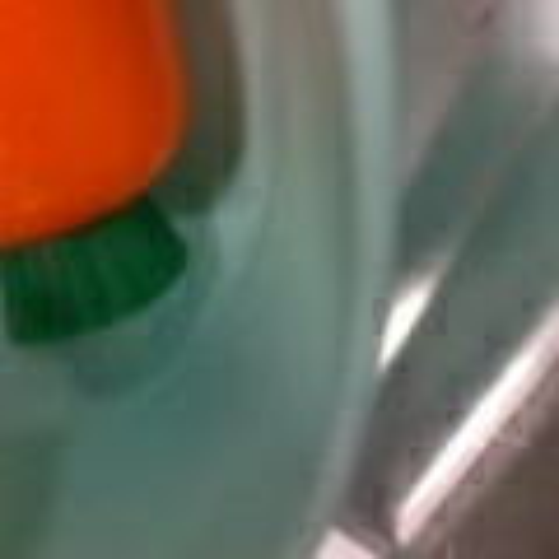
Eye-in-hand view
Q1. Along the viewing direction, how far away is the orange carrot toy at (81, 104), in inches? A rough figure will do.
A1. Depth: 2 inches.

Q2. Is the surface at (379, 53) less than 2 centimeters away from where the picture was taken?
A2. nope

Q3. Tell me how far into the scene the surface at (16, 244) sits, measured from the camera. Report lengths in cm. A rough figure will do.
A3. About 6 centimeters.

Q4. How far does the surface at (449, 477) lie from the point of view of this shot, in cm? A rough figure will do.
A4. Somewhere near 9 centimeters.

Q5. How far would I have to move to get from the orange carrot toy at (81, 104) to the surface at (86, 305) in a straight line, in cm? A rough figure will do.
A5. Straight line: 2 centimeters.

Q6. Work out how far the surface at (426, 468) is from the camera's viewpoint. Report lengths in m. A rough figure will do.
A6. 0.09 meters, roughly.

